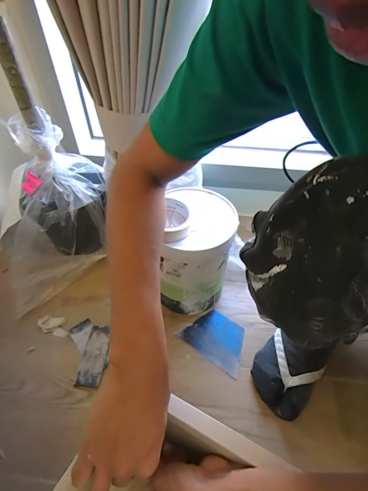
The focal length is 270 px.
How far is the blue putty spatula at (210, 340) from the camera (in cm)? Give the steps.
Opposite edges: (178, 330), (237, 374)
Physical span ~ 15.5 cm
Span in the image = sqrt((237 - 178)**2 + (374 - 330)**2) = 74 px
Distance = focal length * physical span / span in the image = 270 * 15.5 / 74 = 56.6 cm
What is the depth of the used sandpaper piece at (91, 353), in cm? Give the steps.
Opposite edges: (105, 326), (85, 387)
Physical span ~ 12.6 cm
Span in the image = sqrt((105 - 85)**2 + (387 - 326)**2) = 64 px
Distance = focal length * physical span / span in the image = 270 * 12.6 / 64 = 53.2 cm
